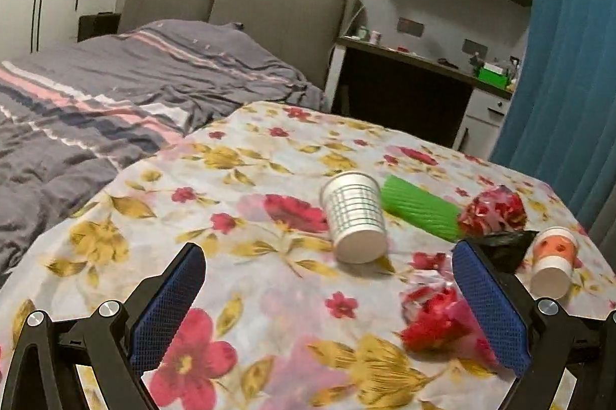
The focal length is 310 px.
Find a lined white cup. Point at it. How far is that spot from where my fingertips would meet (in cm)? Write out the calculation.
Where the fingertips would meet: pixel (328, 240), depth ≈ 13.1 cm
Lined white cup: pixel (355, 216), depth ≈ 28.4 cm
Ahead = object depth − fingertip depth = 28.4 − 13.1 = 15.3 cm
Right of the fingertips ≈ 2.5 cm
Down from the fingertips ≈ 1.8 cm
Distance = √(ahead² + right² + down²) = √(15.3² + 2.5² + 1.8²) = 15.6 cm
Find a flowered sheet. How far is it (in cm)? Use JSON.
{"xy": [282, 383], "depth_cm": 16.4}
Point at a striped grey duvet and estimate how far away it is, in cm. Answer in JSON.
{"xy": [81, 122], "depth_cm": 61.0}
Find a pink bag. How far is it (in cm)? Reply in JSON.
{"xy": [438, 322], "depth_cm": 19.8}
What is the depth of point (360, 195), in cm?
30.5
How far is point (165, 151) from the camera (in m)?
0.396
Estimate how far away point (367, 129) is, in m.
0.703
